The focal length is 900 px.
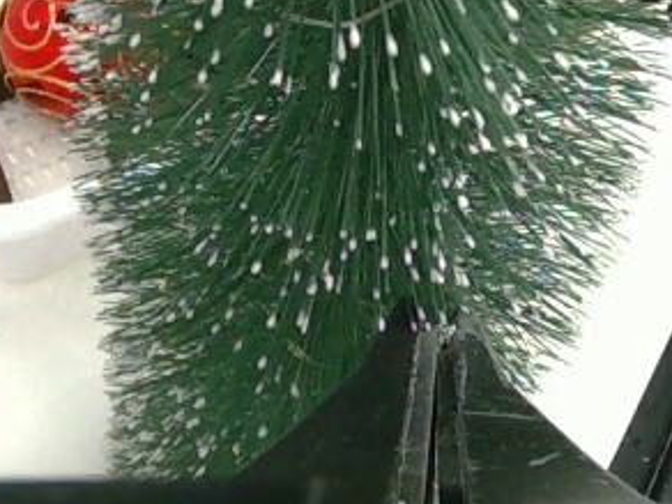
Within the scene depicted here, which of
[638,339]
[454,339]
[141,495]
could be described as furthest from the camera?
[638,339]

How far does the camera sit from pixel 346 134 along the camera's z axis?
148 mm

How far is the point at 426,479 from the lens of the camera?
0.084 metres

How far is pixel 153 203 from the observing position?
168 millimetres

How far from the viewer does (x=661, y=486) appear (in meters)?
0.439

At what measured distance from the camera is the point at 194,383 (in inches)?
7.17

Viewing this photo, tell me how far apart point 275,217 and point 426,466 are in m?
0.079

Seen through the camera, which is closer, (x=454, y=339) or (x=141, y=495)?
(x=141, y=495)

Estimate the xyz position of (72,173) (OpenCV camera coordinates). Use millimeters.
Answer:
(-126, -38, 449)

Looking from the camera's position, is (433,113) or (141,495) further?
(433,113)

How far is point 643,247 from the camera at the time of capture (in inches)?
20.84

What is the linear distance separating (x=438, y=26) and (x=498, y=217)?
0.123 ft

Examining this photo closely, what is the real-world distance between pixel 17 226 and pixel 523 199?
24.9cm

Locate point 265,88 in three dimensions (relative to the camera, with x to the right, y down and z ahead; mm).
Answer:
(-11, -27, 148)

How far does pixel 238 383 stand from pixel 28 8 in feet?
1.006

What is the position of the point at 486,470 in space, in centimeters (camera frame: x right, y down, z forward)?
(1.4, 2.0, 8.1)

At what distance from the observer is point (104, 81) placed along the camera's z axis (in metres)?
0.161

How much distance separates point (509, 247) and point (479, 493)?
89 millimetres

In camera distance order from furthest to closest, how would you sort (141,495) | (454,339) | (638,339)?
(638,339), (454,339), (141,495)

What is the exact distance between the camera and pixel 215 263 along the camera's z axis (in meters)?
0.168

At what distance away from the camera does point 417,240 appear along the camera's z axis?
154 mm
